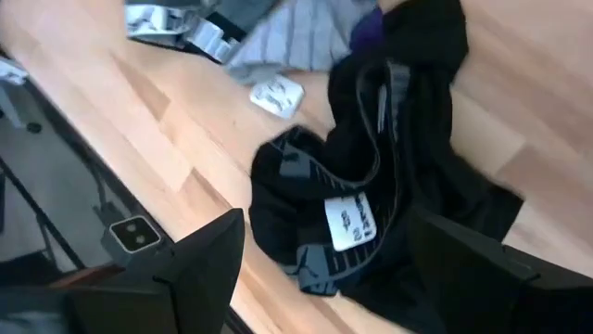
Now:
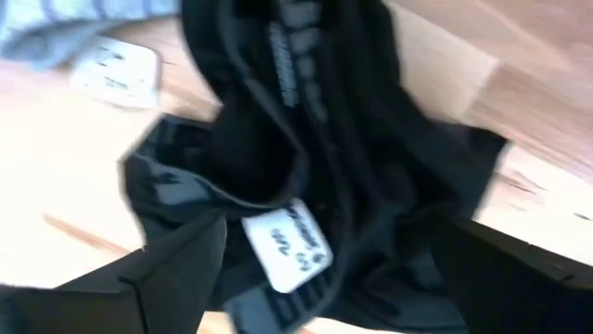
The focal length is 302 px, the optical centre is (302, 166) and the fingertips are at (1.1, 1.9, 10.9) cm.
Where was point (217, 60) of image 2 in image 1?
[345, 97]
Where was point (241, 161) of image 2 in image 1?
[340, 157]
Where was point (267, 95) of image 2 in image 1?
[368, 122]
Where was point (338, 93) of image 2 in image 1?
[411, 130]
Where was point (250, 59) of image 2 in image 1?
[364, 101]
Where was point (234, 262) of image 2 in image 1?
[311, 226]
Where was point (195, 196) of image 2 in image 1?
[303, 173]
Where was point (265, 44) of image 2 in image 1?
[377, 95]
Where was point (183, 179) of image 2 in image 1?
[302, 160]
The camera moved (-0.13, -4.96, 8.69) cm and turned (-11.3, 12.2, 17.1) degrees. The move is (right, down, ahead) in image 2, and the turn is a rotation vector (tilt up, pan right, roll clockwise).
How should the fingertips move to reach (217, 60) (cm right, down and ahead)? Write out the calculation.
In image 1: (345, 97)
Lens distortion: small, but the shift is too small to rely on once the turn is undone
Depth ≈ 12.8 cm
Right of the camera = (x - centre x) · depth / focal length = (217 - 302) · 12.8 / 302 = -3.6 cm
Down from the camera = (y - centre y) · depth / focal length = (60 - 166) · 12.8 / 302 = -4.5 cm
Offset = (right, down, depth) - fingertips = (-3.6, -4.5, 12.8) - (1.1, 1.9, 10.9) = (-4.7, -6.4, 1.9) cm
Would closing now pinch that exact spot? no
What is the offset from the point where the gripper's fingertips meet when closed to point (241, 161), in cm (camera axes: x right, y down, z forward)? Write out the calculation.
In image 1: (340, 157)
Lens distortion: small
With the camera's turn undone = (340, 157) rotated by (11.3, -12.2, -17.1) degrees = (263, 96)
Shift in y = 96 - 161 = -65 px
Pixels from centre = 96 - 166 = -70 px
Depth = (focal length · move down - pixels from centre · move ahead) / shift = (302 · (-4.96) - (-70) · 8.69) / (-65) = (-1497.92 - (-608.3)) / (-65) = -889.62 / (-65) = 13.7 cm
Right of the camera = (x - centre x) · depth / focal length = (241 - 302) · 13.7 / 302 = -2.8 cm
Down from the camera = (y - centre y) · depth / focal length = (161 - 166) · 13.7 / 302 = -0.2 cm
Offset = (right, down, depth) - fingertips = (-2.8, -0.2, 13.7) - (1.1, 1.9, 10.9) = (-3.9, -2.1, 2.8) cm
Would closing now pinch that exact spot? no
